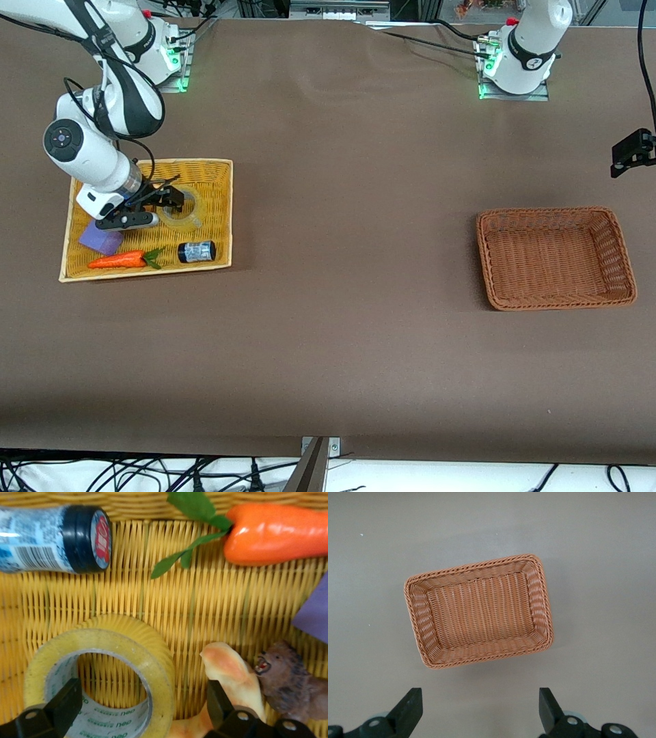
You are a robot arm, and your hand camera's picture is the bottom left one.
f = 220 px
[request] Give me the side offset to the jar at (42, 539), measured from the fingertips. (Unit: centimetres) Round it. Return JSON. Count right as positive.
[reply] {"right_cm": -7}
